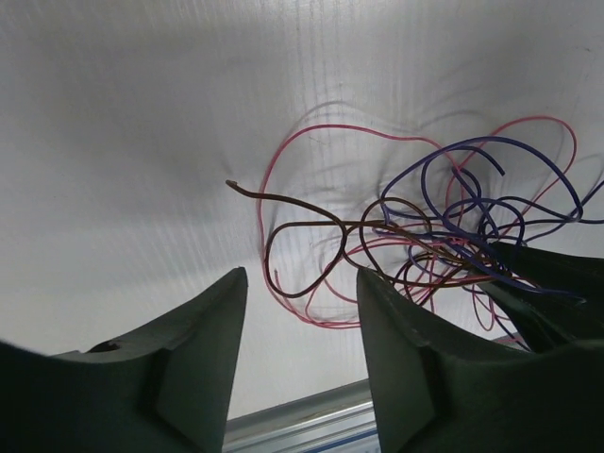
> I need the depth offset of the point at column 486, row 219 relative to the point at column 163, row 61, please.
Around 3.2 inches
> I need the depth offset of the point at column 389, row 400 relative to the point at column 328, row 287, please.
Around -4.9 inches
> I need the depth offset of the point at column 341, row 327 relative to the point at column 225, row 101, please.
Around 4.2 inches
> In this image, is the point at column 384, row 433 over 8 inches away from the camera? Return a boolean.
False
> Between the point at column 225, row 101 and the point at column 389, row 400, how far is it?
Around 4.3 inches
